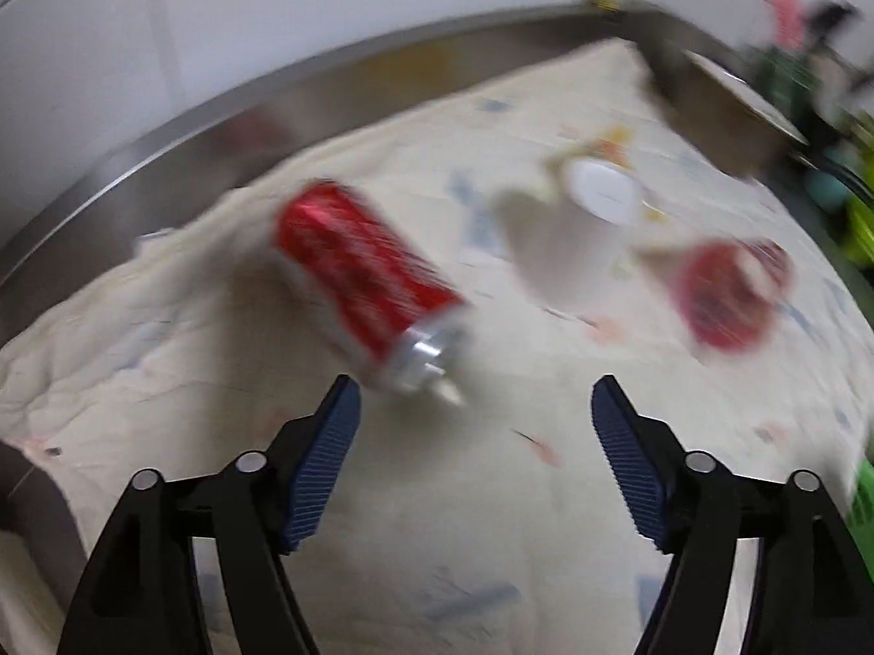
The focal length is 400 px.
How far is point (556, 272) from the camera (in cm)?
23.7
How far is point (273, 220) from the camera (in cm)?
19.7
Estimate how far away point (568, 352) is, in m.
0.24
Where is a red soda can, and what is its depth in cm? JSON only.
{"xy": [380, 302], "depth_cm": 17.0}
